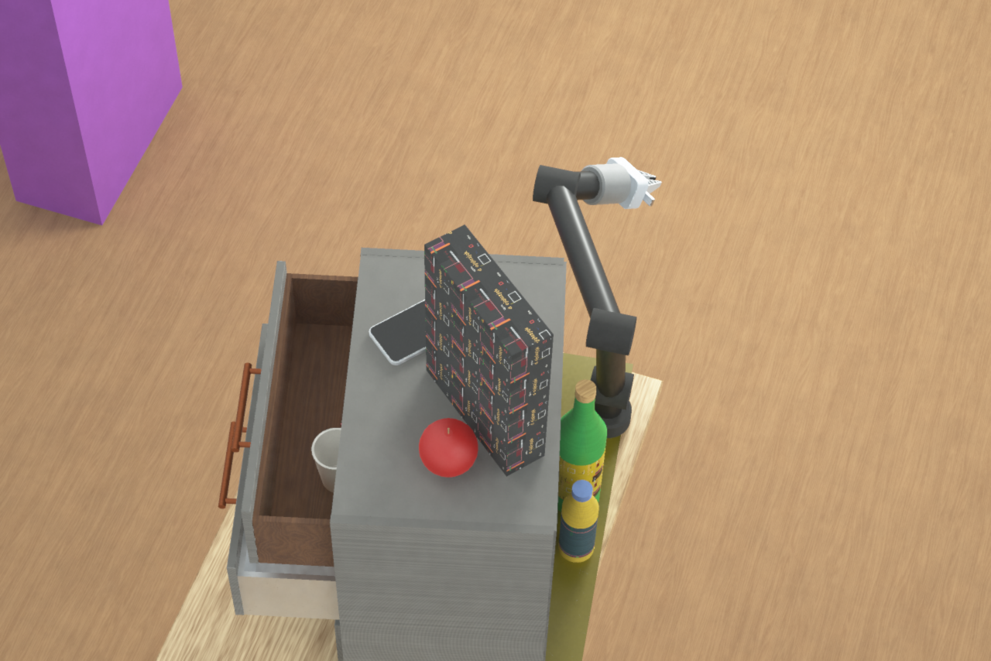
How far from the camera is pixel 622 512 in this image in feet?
13.293

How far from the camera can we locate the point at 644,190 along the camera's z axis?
3.119m

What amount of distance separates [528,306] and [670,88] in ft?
8.010

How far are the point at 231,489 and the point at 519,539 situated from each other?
163.9 centimetres

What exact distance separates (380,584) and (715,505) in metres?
1.541

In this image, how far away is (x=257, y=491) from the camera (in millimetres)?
2592

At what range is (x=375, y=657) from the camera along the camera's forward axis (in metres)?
2.827

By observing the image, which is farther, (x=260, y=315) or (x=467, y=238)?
(x=260, y=315)

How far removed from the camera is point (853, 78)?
4761mm

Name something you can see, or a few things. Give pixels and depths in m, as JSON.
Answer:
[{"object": "box", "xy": [487, 349], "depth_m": 2.407}]

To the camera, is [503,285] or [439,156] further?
[439,156]

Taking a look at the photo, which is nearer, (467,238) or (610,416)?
(467,238)

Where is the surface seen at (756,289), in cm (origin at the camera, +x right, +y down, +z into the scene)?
(57.8, -9.2, 438.9)

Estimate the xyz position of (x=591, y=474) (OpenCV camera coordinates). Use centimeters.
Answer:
(14.4, 21.7, 298.4)

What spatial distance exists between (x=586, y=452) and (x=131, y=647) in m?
1.328

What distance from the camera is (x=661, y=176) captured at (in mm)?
4573

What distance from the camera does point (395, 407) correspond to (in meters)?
2.624

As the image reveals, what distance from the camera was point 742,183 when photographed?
456.6cm
